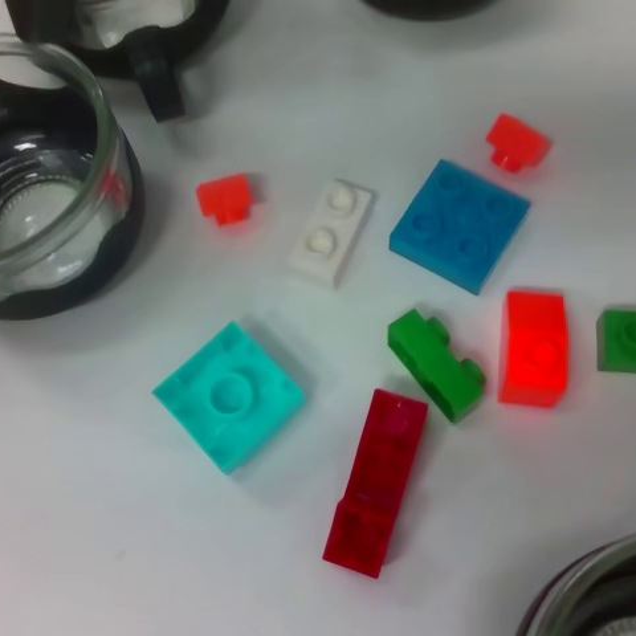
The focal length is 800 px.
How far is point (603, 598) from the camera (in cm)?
19.5
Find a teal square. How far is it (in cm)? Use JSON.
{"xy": [229, 395], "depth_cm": 22.8}
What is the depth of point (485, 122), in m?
0.261
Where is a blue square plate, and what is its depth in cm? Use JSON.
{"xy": [461, 223], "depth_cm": 23.9}
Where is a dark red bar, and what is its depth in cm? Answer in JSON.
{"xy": [375, 481], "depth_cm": 21.5}
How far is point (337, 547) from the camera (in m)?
0.210
